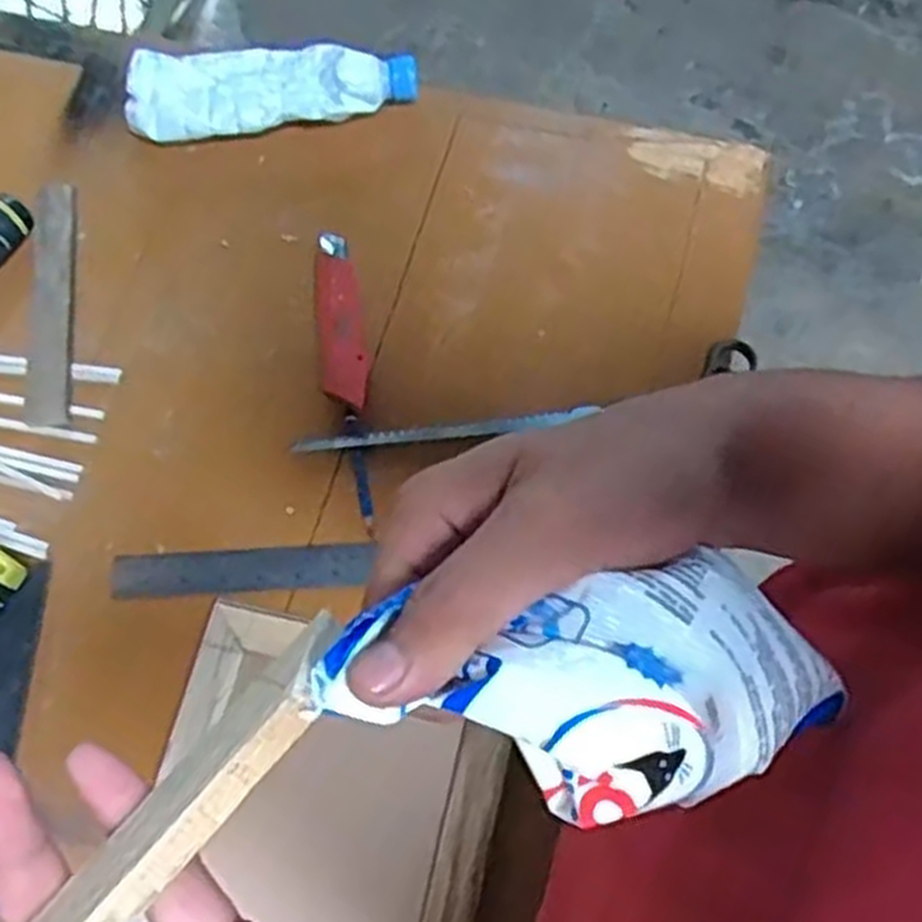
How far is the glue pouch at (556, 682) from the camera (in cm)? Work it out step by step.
Endpoints: (322, 713), (821, 655)
True size ≈ 13.2 cm
Apparent size = √((821 - 322)² + (713 - 655)²) = 502 px
Focal length ≈ 980 px
Distance = focal length · true size / apparent size = 980 · 13.2 / 502 = 25.8 cm
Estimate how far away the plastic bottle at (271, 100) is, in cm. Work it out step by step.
Endpoints: (125, 96), (417, 89)
True size ≈ 22.7 cm
Apparent size = √((417 - 125)² + (96 - 89)²) = 292 px
Distance = focal length · true size / apparent size = 980 · 22.7 / 292 = 76.2 cm
